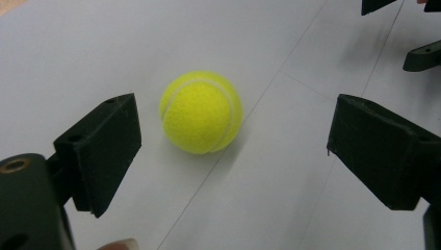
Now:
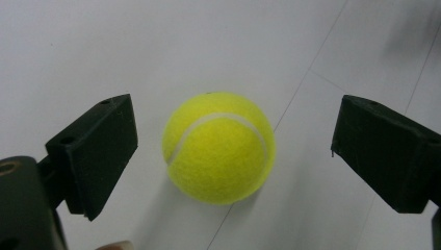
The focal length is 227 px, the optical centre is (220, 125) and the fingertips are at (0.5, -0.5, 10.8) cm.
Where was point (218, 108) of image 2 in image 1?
[203, 76]
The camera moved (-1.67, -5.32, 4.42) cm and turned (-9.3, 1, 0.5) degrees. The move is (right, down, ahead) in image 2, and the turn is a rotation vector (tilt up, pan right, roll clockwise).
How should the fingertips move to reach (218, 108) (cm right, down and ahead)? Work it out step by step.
In image 1: (203, 76)
Lens distortion: small
With the camera's turn undone = (203, 76) rotated by (9.3, -1, -0.5) degrees = (197, 36)
Parallax in y = 36 - 108 = -72 px
Pixels from centre = 36 - 125 = -89 px
Depth = (focal length × move down - pixels from centre × move ahead) / parallax = (227 × (-5.32) - (-89) × 4.42) / (-72) = (-1207.64 - (-393.38)) / (-72) = -814.26 / (-72) = 11.3 cm
Right of the camera = (x - centre x) × depth / focal length = (218 - 220) × 11.3 / 227 = -0.1 cm
Down from the camera = (y - centre y) × depth / focal length = (108 - 125) × 11.3 / 227 = -0.8 cm
From the fingertips = (right, down, depth) - fingertips = (-0.1, -0.8, 11.3) - (0.5, -0.5, 10.8) = (-0.6, -0.3, 0.5) cm
Would the fingertips close on that exact spot? maybe
